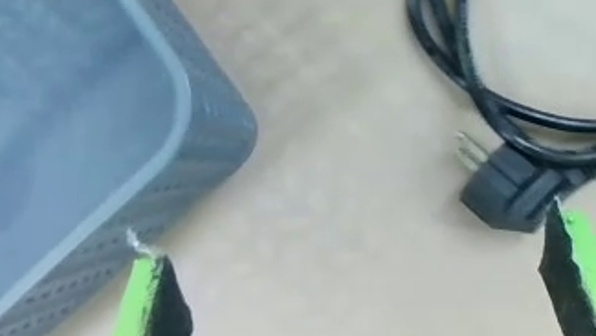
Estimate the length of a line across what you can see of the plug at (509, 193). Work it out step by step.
Actual size ≈ 3.3 cm
Edge pixels: (498, 228), (523, 155)
Apparent size = √((523 - 498)² + (228 - 155)²) = 77 px
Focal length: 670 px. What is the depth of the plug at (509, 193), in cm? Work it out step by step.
Depth = focal length · actual size / apparent size = 670 · 3.3 / 77 = 28.7 cm
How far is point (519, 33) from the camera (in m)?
0.31
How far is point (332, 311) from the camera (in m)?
0.30
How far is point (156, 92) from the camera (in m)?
0.32
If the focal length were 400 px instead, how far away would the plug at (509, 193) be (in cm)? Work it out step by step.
Depth = focal length · actual size / apparent size = 400 · 3.3 / 77 = 17.1 cm
